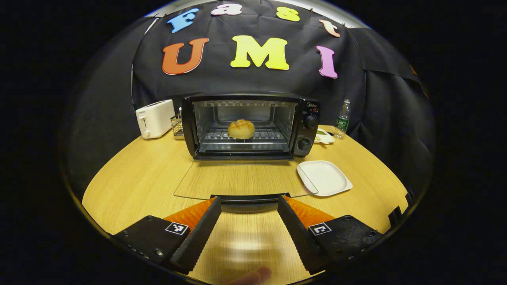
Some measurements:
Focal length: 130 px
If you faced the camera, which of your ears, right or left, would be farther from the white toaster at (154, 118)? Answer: Left.
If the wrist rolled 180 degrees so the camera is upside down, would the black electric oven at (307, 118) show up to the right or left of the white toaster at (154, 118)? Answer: Left.
